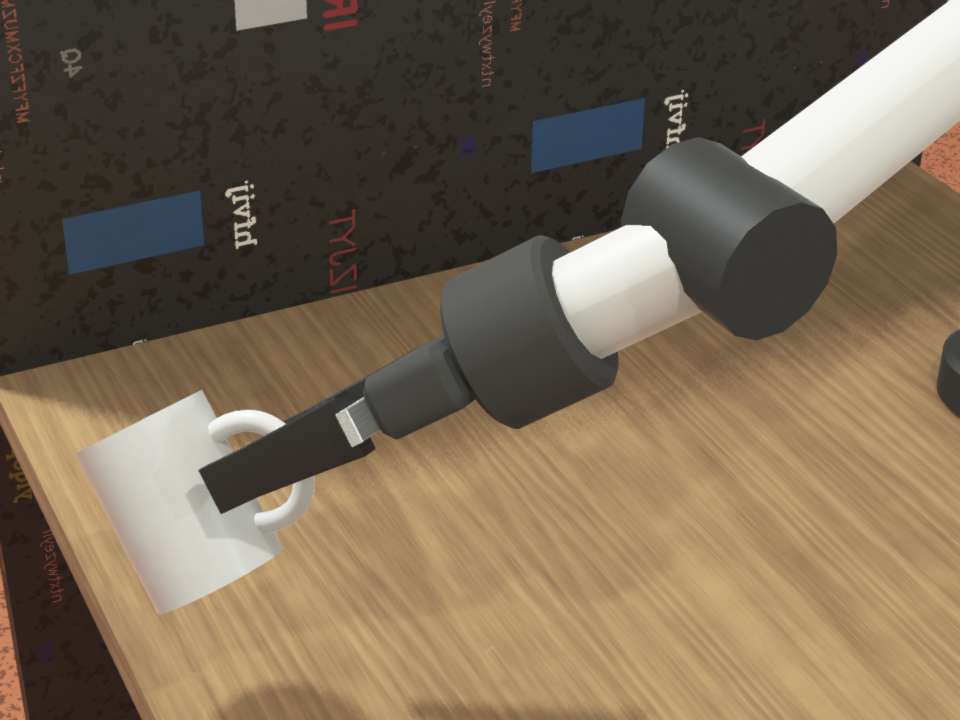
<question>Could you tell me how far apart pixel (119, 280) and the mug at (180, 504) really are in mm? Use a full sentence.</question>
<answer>The distance from pixel (119, 280) to the mug at (180, 504) is 359 millimetres.</answer>
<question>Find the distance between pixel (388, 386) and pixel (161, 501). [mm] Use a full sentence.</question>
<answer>The distance separating pixel (388, 386) and pixel (161, 501) is roughly 131 millimetres.</answer>
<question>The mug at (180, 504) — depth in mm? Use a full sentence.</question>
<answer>The camera's distance to the mug at (180, 504) comes out to 818 millimetres.</answer>
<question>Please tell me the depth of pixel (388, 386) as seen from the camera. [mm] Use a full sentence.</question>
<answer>Pixel (388, 386) is at a depth of 759 millimetres.</answer>
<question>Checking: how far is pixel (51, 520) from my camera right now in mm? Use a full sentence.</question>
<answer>Pixel (51, 520) has a depth from the camera of 1049 millimetres.</answer>
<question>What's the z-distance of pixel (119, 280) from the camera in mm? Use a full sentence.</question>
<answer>In this image, the depth of pixel (119, 280) is roughly 1145 millimetres.</answer>
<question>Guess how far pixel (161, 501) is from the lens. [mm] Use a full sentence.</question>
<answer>The estimated depth of pixel (161, 501) from the camera is 817 millimetres.</answer>
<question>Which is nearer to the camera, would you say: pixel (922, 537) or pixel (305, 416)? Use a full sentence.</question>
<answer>For pixel (922, 537) versus pixel (305, 416), closer to the camera is pixel (305, 416).</answer>
